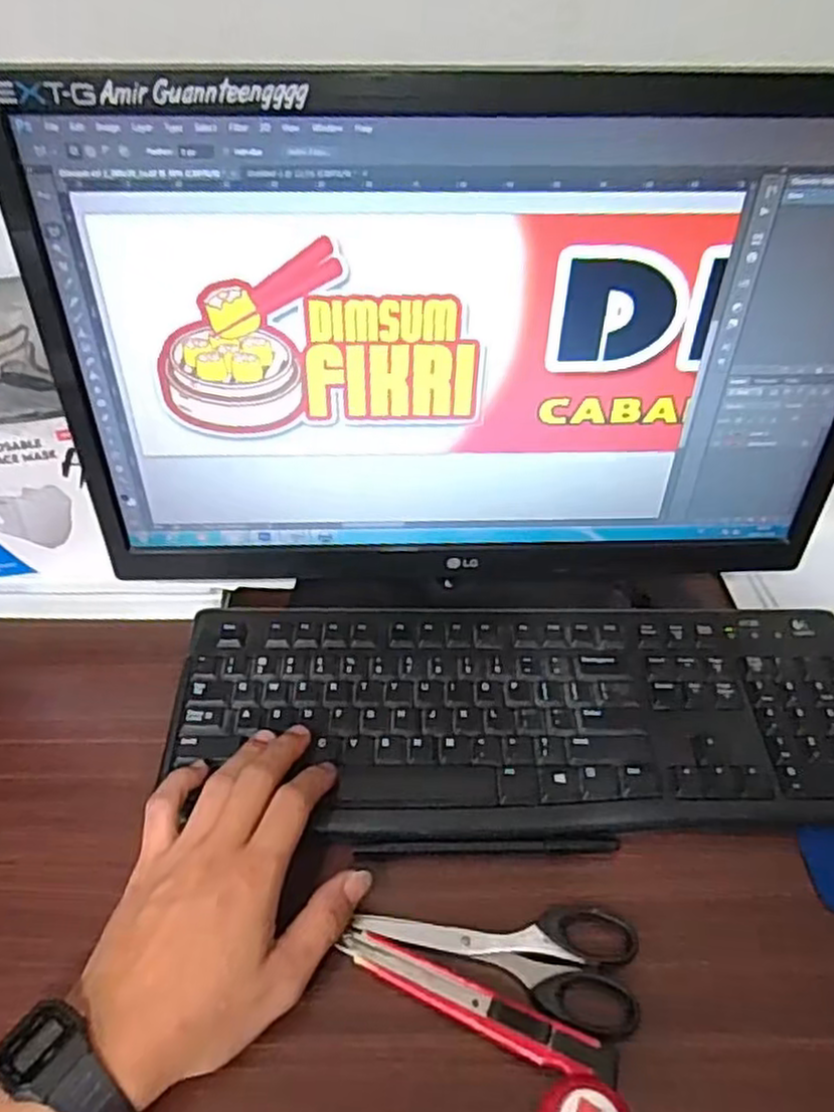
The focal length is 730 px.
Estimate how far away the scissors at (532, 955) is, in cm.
37.1
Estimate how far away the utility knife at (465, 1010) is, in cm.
34.9
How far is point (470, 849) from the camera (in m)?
0.41
